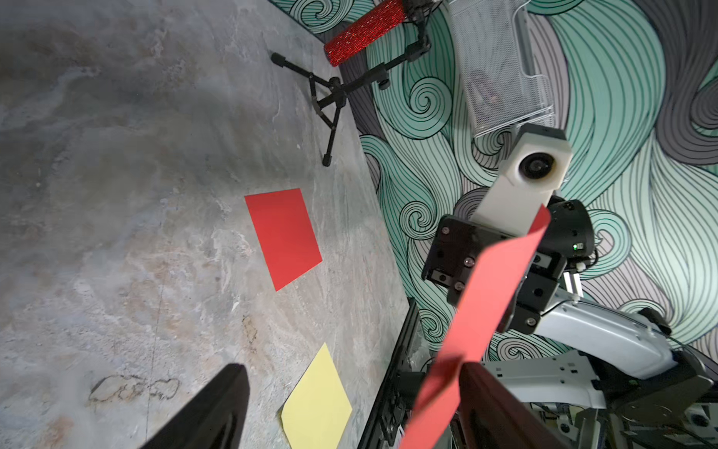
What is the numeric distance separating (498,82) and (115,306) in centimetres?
71.9

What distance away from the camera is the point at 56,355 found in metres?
0.155

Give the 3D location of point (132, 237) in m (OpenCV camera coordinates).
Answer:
(-0.186, 0.010, 0.207)

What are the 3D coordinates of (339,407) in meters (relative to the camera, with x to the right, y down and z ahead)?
(-0.030, 0.260, 0.388)

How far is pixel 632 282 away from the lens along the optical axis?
0.645 m

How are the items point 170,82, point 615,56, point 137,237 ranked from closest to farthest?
point 137,237
point 170,82
point 615,56

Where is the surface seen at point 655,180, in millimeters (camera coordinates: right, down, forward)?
(658, -92, 591)

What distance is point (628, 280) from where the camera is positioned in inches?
25.50

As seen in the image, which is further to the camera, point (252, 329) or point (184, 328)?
point (252, 329)

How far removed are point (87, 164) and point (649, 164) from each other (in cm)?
94.1

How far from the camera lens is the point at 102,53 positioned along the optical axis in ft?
0.726

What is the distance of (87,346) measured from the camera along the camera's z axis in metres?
0.168

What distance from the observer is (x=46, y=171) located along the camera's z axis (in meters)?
0.174

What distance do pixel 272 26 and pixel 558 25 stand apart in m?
0.615

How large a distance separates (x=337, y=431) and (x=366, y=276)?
27.2cm

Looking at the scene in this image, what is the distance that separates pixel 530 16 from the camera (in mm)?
601

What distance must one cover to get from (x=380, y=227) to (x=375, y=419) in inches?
16.19

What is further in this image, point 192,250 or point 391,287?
point 391,287

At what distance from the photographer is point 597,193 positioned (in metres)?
0.632

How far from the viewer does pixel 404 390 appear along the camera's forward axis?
0.538m

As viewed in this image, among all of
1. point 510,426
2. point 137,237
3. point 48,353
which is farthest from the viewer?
point 137,237

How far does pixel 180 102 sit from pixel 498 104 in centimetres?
60.4

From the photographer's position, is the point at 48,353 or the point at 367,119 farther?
the point at 367,119
